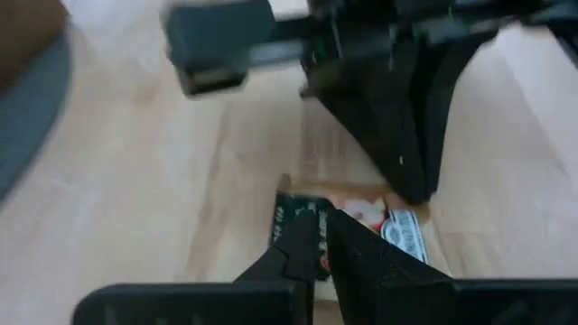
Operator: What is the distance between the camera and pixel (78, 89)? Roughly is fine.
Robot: 19cm.
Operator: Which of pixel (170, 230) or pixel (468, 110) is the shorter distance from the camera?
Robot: Pixel (170, 230).
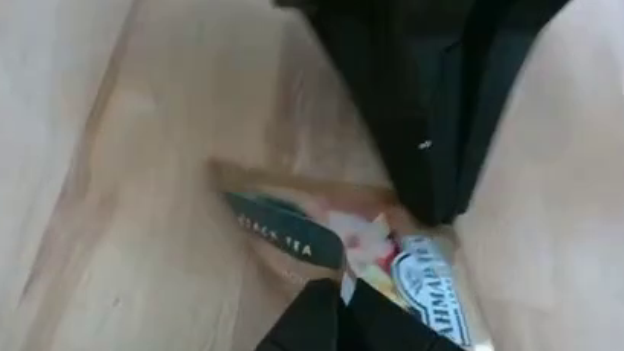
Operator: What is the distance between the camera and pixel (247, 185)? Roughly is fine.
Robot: 13cm.
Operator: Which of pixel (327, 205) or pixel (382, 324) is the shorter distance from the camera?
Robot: Pixel (382, 324).
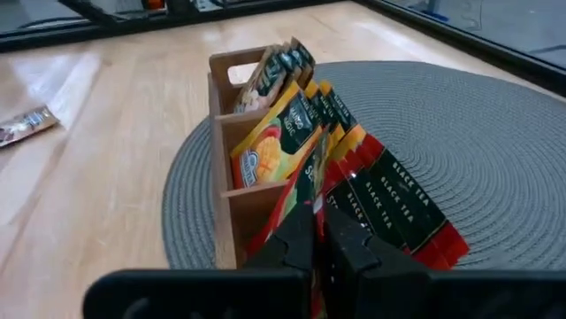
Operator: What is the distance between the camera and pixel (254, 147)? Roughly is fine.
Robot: 19cm.
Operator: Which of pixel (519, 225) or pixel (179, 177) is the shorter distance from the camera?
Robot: Pixel (519, 225).
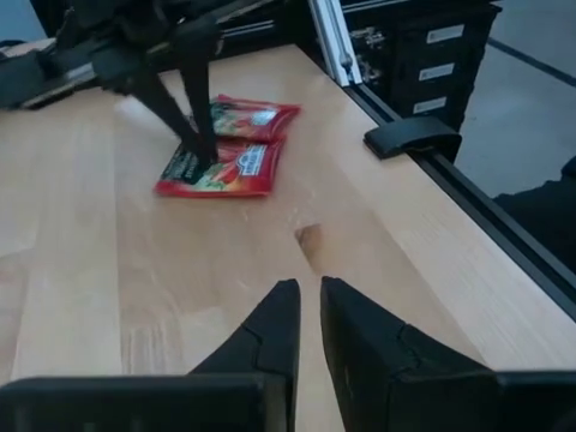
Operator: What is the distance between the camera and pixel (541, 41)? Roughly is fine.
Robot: 223cm.
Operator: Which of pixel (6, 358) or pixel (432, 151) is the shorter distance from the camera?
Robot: Pixel (6, 358).
